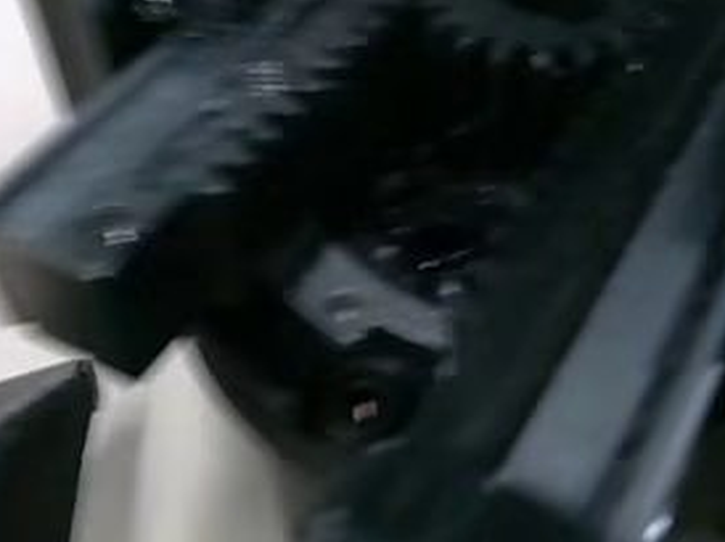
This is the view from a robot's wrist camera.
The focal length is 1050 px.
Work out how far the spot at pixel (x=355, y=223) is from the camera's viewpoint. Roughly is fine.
7 cm
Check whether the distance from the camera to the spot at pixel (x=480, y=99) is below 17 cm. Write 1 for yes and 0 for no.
1
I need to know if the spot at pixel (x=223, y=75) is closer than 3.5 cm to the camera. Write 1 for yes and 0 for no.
0
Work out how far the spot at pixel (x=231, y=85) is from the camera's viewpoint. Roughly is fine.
7 cm
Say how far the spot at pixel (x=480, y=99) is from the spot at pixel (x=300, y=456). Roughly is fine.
3 cm
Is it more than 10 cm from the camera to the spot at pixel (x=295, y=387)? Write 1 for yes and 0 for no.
0
